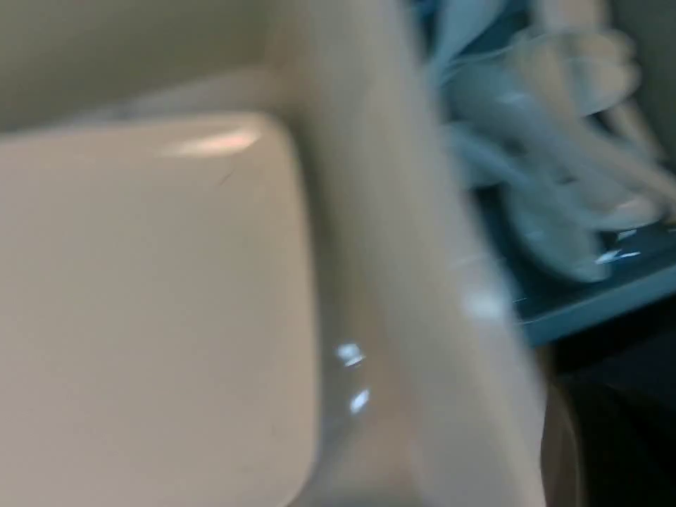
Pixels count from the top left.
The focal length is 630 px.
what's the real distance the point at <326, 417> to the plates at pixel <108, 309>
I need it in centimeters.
14.5 cm
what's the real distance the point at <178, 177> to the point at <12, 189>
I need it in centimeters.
10.0 cm
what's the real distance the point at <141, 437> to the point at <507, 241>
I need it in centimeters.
25.2 cm
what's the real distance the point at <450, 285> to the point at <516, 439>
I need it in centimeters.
6.7 cm
